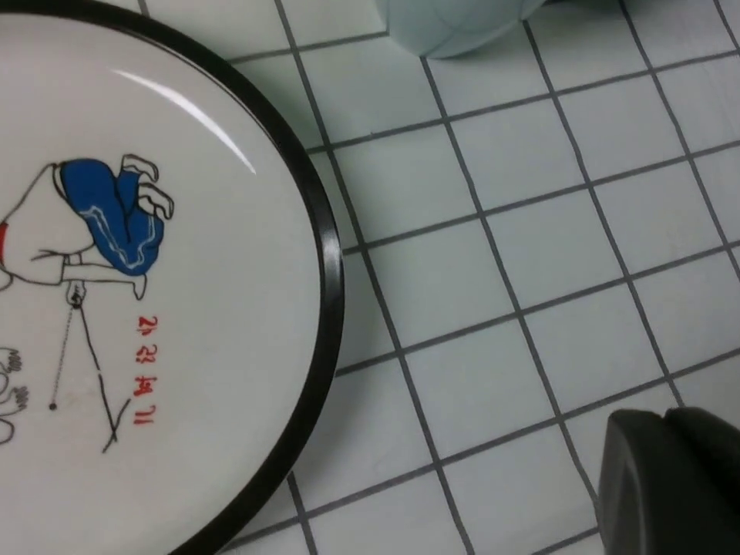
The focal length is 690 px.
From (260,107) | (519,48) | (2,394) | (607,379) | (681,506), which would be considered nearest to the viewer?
(681,506)

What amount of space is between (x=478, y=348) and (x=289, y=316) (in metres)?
0.070

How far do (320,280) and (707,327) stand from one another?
0.155 m

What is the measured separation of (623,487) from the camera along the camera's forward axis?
0.104 m

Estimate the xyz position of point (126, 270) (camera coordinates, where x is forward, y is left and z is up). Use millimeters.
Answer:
(225, 77, 2)

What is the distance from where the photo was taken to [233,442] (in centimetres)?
21.5

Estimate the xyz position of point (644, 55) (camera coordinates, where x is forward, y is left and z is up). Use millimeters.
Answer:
(295, -117, 94)

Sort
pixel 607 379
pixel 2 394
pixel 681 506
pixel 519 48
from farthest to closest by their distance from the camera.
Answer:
pixel 519 48 > pixel 607 379 > pixel 2 394 > pixel 681 506

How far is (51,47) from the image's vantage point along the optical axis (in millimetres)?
230

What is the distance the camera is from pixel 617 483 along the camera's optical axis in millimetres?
108

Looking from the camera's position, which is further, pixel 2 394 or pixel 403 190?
pixel 403 190

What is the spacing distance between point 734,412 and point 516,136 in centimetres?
13.5

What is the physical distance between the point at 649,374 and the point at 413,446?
0.096 metres

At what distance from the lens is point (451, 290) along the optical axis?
0.824ft

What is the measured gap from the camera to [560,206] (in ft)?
0.882

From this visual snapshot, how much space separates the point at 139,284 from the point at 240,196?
4.3 centimetres

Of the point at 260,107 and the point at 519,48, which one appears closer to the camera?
the point at 260,107

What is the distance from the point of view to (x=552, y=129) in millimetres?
277

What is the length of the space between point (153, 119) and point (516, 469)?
0.171 metres

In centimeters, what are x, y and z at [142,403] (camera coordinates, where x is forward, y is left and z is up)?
(21.6, 6.9, -3.9)

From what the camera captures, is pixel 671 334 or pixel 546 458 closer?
pixel 546 458

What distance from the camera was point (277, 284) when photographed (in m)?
0.229

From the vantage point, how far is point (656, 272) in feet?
0.885
